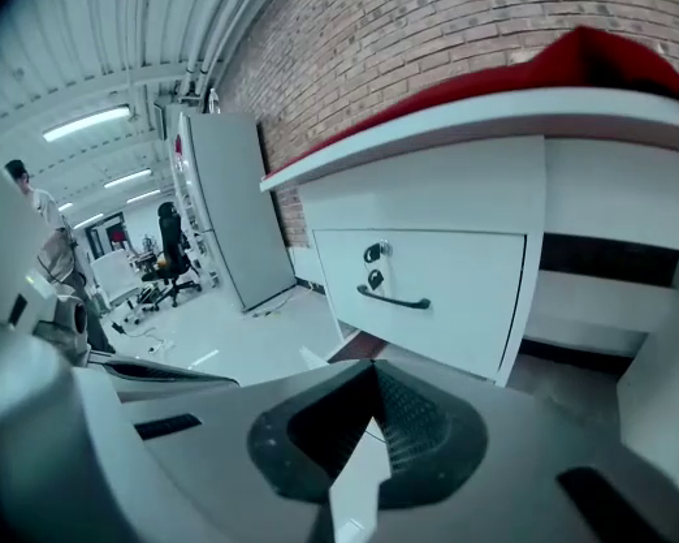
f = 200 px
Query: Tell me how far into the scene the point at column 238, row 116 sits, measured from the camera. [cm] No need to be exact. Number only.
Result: 119
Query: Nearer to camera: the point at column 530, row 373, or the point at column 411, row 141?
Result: point at column 411, row 141
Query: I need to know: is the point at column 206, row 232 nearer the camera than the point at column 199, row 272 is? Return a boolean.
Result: True
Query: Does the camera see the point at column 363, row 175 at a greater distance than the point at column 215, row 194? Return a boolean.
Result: False
